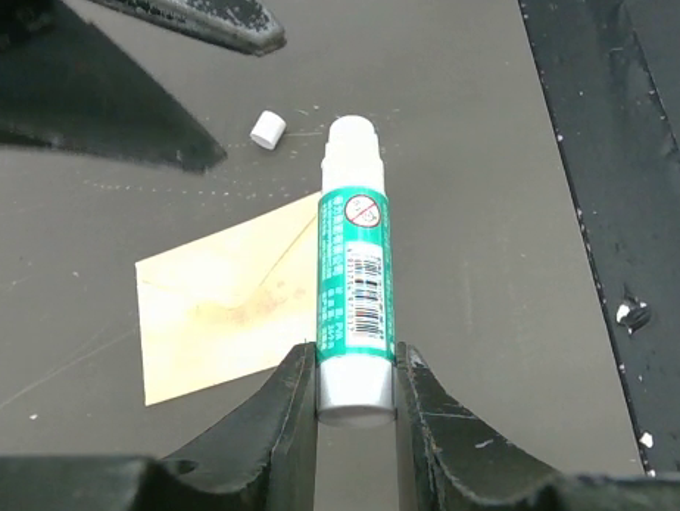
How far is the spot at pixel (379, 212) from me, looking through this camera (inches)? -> About 6.0 inches from the camera.
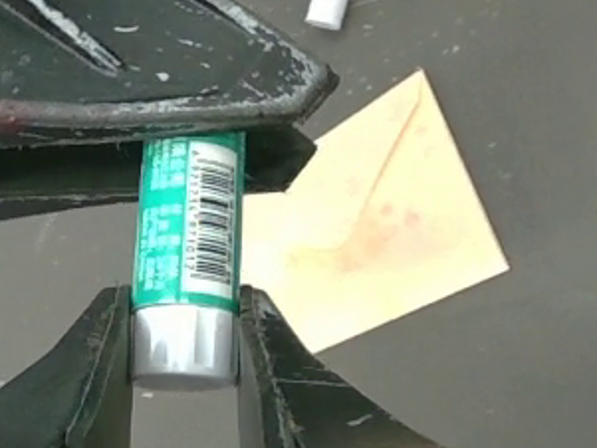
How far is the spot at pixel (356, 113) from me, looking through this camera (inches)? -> About 17.3 inches from the camera.
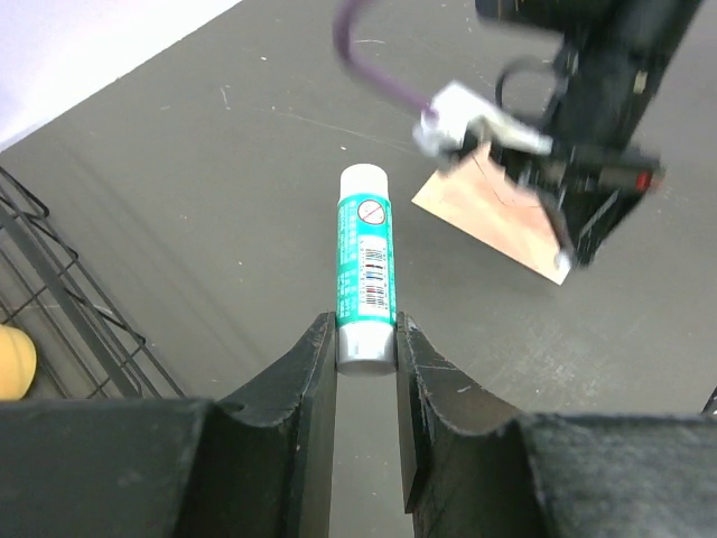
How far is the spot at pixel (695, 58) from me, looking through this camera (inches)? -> About 20.3 inches from the camera.
